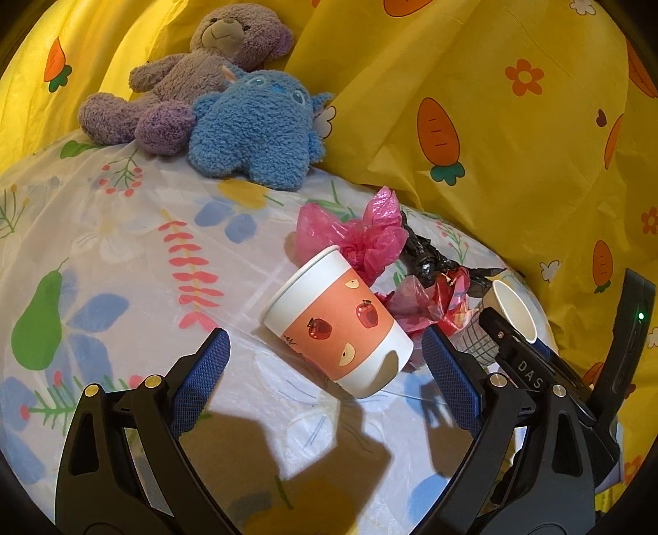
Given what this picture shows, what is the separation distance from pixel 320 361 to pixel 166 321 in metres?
0.11

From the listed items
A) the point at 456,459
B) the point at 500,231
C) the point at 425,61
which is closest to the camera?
the point at 456,459

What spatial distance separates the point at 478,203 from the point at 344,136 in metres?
0.28

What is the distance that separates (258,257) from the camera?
8.72 inches

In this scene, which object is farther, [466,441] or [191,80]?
[191,80]

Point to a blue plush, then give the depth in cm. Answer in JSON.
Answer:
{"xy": [255, 128], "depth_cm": 27.2}

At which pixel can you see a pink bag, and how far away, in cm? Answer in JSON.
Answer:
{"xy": [362, 239], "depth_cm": 18.6}

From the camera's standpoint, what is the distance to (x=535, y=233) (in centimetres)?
34.5

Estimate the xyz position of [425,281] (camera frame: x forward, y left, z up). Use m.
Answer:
(0.255, -0.107, -0.021)

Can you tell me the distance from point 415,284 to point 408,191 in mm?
290

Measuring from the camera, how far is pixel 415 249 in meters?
0.29

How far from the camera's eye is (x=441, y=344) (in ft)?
0.30

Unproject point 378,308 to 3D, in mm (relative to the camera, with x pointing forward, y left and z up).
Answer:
(145, -32, -27)

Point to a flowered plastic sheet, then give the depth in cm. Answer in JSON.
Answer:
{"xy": [123, 247], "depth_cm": 16.1}

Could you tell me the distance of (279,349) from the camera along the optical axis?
0.540ft

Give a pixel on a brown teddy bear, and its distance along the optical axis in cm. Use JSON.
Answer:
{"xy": [198, 74], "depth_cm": 29.2}

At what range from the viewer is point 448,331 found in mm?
150

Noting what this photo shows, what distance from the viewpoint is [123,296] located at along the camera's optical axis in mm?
135

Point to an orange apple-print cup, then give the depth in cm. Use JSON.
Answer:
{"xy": [341, 325], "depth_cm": 13.1}

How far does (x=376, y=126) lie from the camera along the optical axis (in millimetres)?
310

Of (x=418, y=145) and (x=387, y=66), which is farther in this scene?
(x=418, y=145)

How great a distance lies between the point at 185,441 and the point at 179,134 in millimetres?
315
